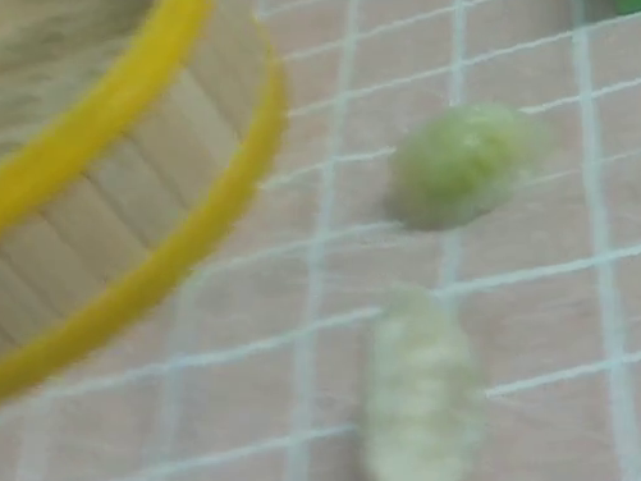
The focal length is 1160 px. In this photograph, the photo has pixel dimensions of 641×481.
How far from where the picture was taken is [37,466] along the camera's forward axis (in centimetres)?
37.8

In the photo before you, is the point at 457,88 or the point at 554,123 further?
the point at 457,88

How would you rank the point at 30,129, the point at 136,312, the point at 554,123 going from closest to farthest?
1. the point at 554,123
2. the point at 136,312
3. the point at 30,129

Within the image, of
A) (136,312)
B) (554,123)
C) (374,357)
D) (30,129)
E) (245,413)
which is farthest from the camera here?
(30,129)

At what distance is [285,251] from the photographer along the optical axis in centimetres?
39.3

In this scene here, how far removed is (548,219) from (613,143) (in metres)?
0.034

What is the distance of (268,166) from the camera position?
43.2cm

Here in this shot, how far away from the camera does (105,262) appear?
39.5 cm

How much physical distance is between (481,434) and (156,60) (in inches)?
6.69

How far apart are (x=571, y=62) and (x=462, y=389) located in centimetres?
14.4

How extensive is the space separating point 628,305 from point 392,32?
7.55 inches

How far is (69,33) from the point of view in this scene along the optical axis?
519 millimetres

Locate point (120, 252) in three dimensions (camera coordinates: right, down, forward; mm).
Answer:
(-64, 4, 396)

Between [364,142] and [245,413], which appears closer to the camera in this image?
[245,413]

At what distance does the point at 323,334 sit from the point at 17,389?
0.372ft

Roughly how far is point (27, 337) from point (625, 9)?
0.750 feet

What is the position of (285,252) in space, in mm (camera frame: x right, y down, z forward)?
(-11, 4, 392)

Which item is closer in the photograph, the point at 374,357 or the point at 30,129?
the point at 374,357

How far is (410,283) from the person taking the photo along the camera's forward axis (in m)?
0.353

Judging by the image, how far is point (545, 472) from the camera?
28.2 centimetres

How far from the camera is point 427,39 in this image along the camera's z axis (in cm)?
44.4

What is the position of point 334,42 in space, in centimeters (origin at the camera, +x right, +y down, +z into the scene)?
(0.6, -7.9, 47.3)

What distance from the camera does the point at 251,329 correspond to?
0.374 m
